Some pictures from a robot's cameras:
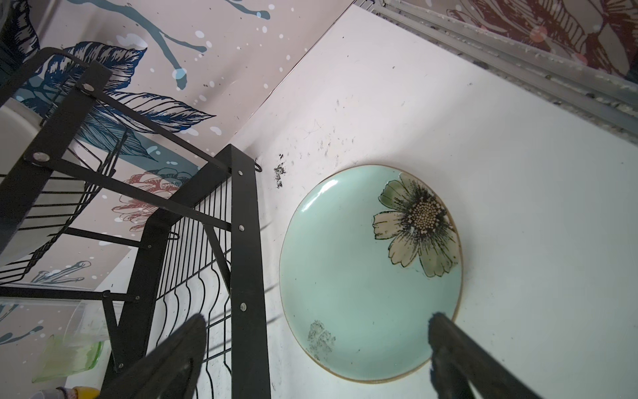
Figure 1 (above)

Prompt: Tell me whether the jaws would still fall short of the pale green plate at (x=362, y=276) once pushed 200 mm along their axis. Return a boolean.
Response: False

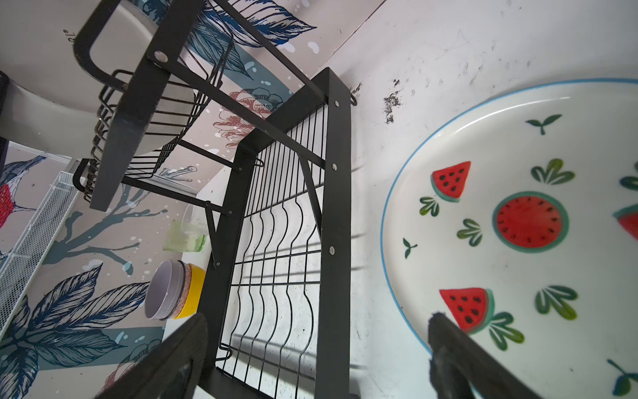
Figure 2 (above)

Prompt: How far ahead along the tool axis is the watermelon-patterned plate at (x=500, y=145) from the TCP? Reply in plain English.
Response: 122 mm more.

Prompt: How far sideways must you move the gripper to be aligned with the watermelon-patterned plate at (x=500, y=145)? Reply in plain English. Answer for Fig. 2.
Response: Probably 155 mm right.

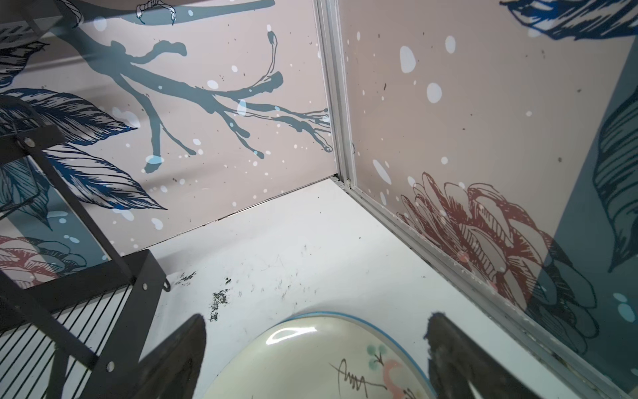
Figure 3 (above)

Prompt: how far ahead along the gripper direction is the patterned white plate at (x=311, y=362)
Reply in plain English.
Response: The patterned white plate at (x=311, y=362) is 65 mm ahead.

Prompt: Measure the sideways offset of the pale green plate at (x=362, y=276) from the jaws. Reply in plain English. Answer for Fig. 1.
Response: About 48 mm right.

